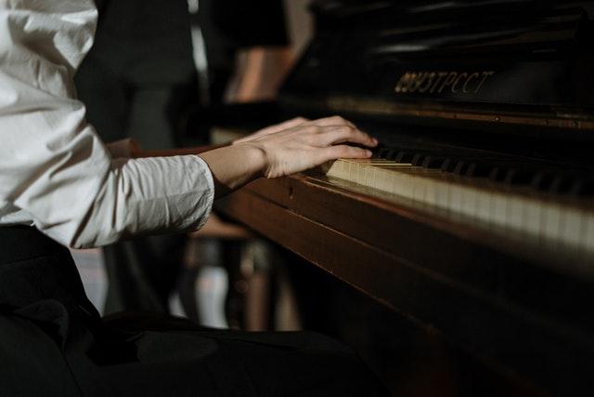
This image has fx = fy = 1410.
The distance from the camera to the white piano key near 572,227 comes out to 6 feet.
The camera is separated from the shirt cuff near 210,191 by 7 feet.
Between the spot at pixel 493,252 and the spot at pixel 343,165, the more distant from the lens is the spot at pixel 343,165.
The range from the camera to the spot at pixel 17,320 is 7 feet.
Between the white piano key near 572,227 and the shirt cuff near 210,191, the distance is 2 feet.
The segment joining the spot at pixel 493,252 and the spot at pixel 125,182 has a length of 2 feet.
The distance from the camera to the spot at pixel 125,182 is 7 feet.
